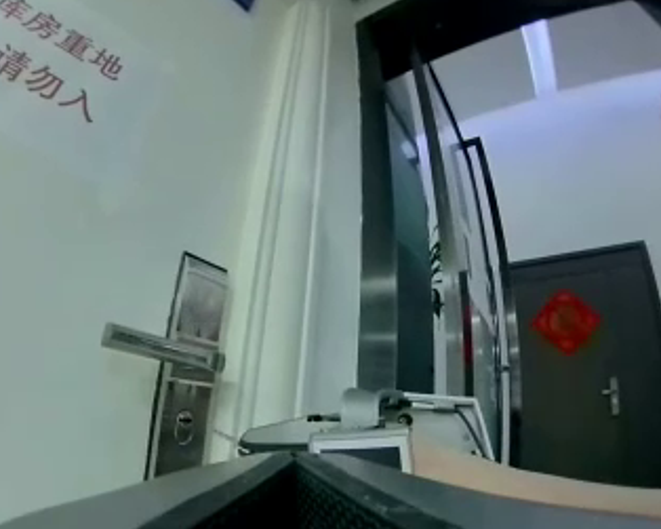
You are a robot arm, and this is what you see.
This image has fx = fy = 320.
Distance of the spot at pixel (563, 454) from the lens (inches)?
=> Approx. 93.9 inches.
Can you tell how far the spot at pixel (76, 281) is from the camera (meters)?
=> Approx. 0.253 meters.
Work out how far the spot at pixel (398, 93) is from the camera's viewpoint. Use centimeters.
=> Approx. 109.9 centimeters.
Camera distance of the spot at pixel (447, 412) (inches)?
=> Approx. 8.8 inches.
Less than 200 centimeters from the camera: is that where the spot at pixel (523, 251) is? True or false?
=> False.
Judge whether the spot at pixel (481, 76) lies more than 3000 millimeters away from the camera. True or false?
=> True.
